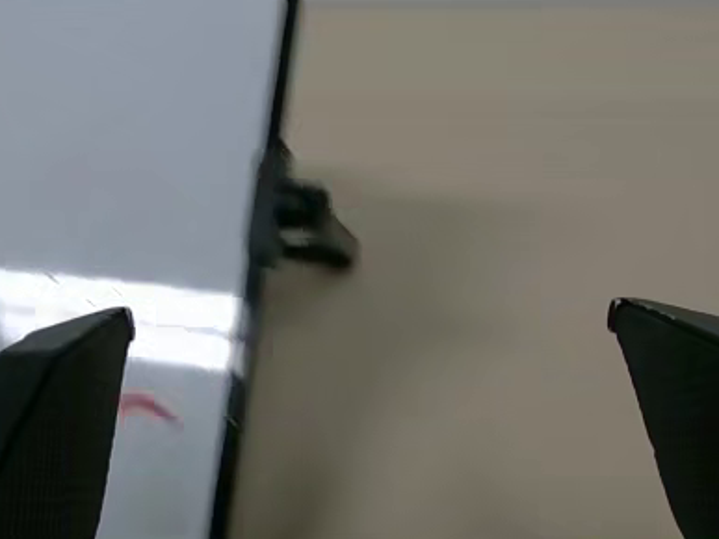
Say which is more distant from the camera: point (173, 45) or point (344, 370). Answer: The farther one is point (344, 370).
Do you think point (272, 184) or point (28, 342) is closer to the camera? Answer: Point (28, 342).
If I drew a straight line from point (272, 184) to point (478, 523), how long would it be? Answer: My estimate is 4.5 inches.
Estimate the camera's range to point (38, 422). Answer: About 2.7 inches.
